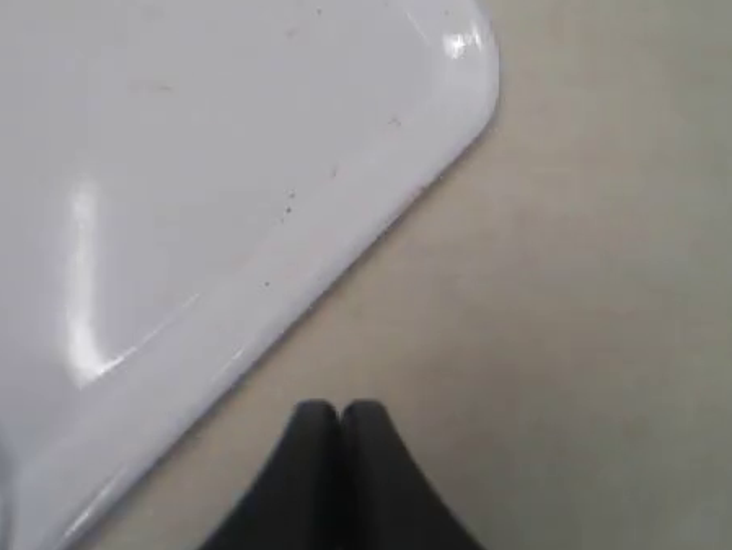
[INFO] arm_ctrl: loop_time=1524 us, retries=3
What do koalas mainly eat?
Eucalyptus leaves
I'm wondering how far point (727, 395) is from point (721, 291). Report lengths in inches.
1.5 in.
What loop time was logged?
The logged loop time was 1524 us.
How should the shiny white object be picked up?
Grip it gently by its raised rim and keep it level.
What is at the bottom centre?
Dark gripper fingers
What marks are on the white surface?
Small dark and brownish specks
